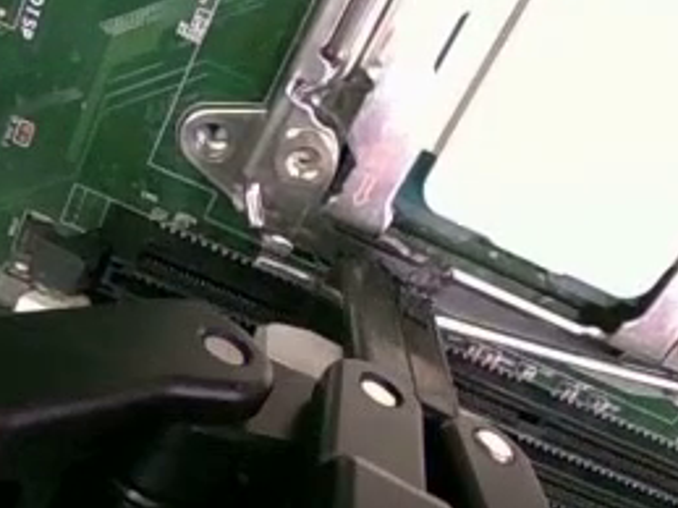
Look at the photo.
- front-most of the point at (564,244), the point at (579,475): the point at (564,244)
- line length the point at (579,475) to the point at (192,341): 9.4cm
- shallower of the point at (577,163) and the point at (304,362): the point at (304,362)
